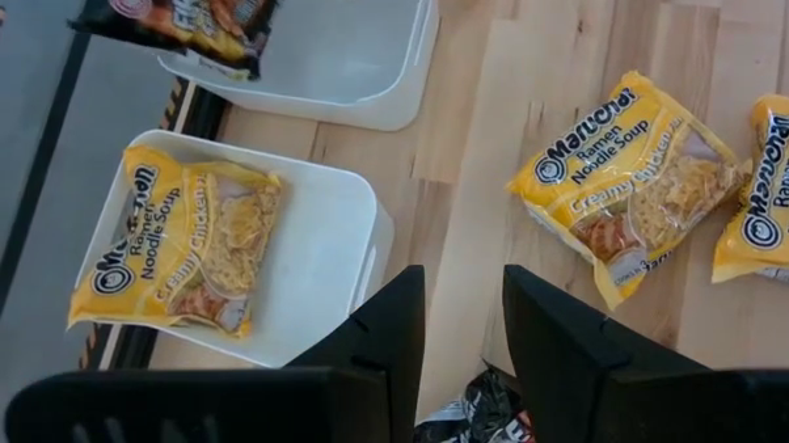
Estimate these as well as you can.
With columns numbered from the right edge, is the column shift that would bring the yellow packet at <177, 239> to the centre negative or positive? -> Negative
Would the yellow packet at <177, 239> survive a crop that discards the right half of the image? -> Yes
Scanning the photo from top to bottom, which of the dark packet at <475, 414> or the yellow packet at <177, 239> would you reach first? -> The yellow packet
